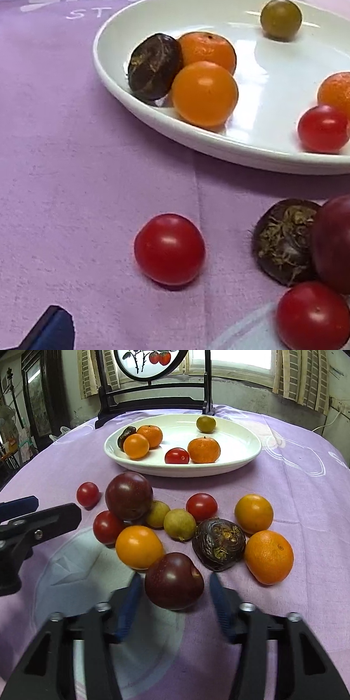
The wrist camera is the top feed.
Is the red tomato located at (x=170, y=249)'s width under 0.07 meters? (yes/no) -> yes
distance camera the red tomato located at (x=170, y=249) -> 0.160 meters
